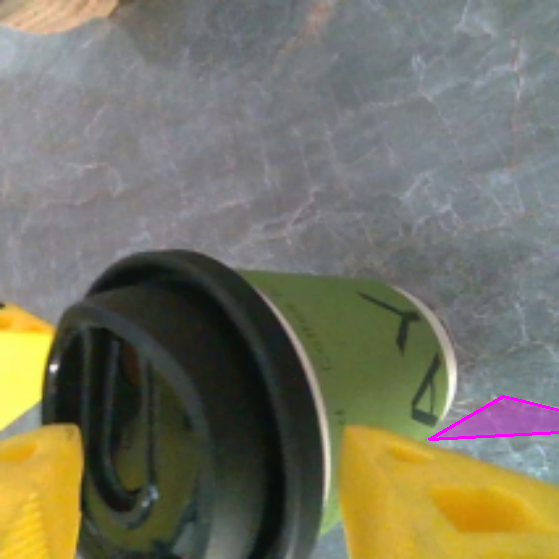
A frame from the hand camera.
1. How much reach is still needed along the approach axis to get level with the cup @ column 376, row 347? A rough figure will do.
2 inches
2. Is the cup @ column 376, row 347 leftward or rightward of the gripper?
Right
